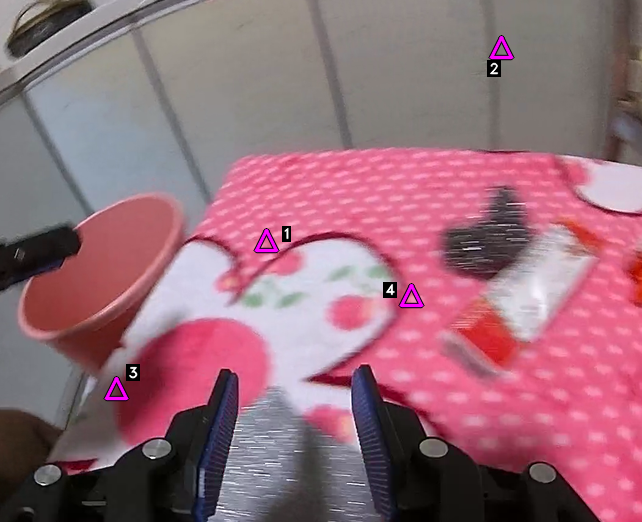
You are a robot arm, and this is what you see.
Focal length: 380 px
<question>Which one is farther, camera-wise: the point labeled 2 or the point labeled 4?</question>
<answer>point labeled 2</answer>
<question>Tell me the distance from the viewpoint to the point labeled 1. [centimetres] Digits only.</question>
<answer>31.2</answer>
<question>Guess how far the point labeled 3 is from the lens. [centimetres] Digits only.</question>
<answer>22.1</answer>
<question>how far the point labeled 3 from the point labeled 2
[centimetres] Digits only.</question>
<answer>96.7</answer>
